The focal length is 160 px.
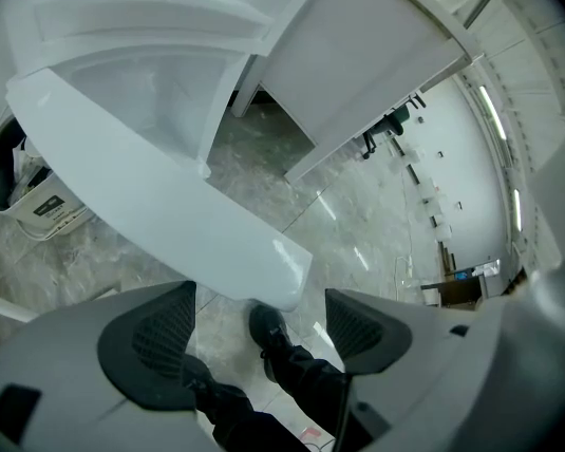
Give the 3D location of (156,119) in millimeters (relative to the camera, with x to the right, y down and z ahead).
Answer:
(-355, -303, 317)

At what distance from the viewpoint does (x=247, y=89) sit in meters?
0.517

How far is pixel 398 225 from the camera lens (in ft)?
4.996

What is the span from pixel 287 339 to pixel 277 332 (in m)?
0.039

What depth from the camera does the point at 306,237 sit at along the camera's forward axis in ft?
2.191

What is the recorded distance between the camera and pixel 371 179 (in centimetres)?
139.9

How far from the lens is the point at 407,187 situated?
2649 mm

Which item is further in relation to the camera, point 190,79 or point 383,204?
point 383,204

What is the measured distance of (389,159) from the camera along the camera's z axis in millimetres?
2387

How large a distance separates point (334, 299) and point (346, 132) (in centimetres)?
53.7

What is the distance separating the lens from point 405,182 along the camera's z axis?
105.25 inches

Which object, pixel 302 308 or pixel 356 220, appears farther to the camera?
pixel 356 220

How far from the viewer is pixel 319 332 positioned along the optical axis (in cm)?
57.1

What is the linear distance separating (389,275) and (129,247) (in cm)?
143.4

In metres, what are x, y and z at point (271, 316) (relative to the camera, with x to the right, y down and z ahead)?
(-0.026, 0.261, 0.429)

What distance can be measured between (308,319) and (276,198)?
486mm

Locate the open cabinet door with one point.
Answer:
(158, 202)

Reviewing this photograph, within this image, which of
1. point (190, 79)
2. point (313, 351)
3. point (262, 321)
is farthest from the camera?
point (313, 351)
